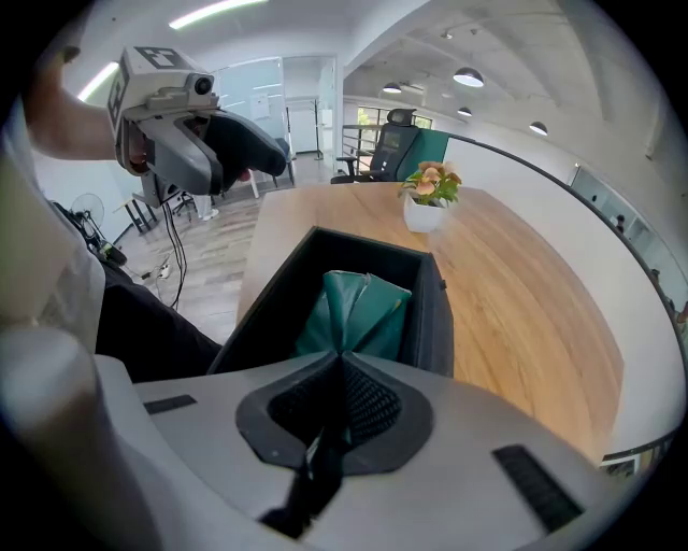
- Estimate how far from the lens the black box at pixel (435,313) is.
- 107 mm
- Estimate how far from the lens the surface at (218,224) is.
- 1853 mm
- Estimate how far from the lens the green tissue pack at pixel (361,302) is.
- 135 mm
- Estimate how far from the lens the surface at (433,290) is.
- 121 mm
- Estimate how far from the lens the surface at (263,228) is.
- 336 mm
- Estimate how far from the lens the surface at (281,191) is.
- 480 mm
